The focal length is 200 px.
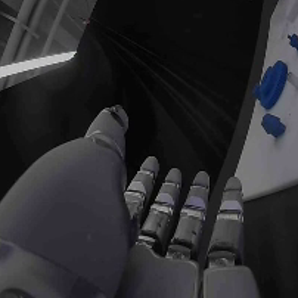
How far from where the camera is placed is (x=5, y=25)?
1966mm

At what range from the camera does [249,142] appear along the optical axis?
0.841 ft

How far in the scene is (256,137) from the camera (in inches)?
9.57

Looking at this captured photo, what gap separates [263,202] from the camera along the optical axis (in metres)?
0.175

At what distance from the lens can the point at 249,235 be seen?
6.73 inches

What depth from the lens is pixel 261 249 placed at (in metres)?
0.144
